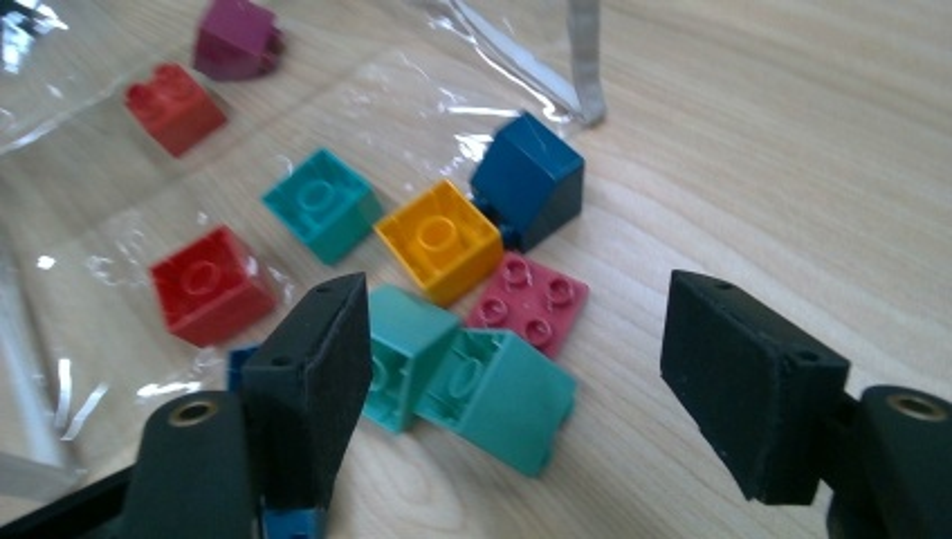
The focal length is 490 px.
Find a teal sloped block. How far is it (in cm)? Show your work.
Position in the image: (322, 201)
Endpoints: (294, 172), (361, 238)
Size in the image = √((361 - 294)² + (238 - 172)²) = 94 px
True size ≈ 3.6 cm
Distance from the camera = focal length × true size / size in the image = 490 × 3.6 / 94 = 18.8 cm
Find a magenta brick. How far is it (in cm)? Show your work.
Position in the image: (531, 304)
Endpoints: (488, 288), (572, 325)
Size in the image = √((572 - 488)² + (325 - 288)²) = 92 px
True size ≈ 3.0 cm
Distance from the camera = focal length × true size / size in the image = 490 × 3.0 / 92 = 16.0 cm
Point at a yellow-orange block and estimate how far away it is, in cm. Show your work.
Position in the image: (441, 239)
Endpoints: (413, 200), (476, 282)
Size in the image = √((476 - 413)² + (282 - 200)²) = 103 px
True size ≈ 3.6 cm
Distance from the camera = focal length × true size / size in the image = 490 × 3.6 / 103 = 17.1 cm
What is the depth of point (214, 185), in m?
0.221
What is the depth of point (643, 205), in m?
0.183
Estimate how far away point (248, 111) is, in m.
0.240
